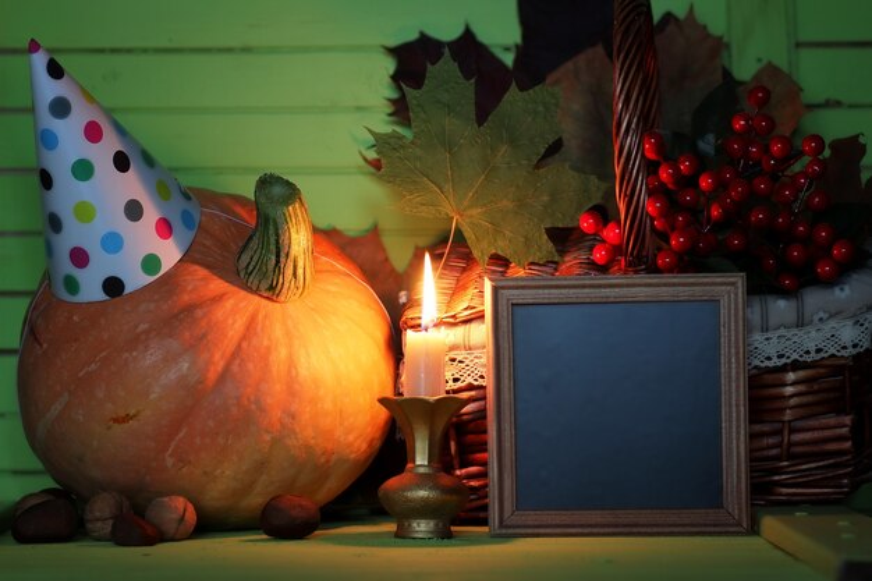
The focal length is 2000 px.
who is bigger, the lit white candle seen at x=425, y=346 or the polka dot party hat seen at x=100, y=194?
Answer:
The polka dot party hat, at its longest.
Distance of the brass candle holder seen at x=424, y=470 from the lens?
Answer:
44.4 inches.
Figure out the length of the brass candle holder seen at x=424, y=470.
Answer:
It's 3.1 inches long.
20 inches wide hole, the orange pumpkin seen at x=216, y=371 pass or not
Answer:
Yes
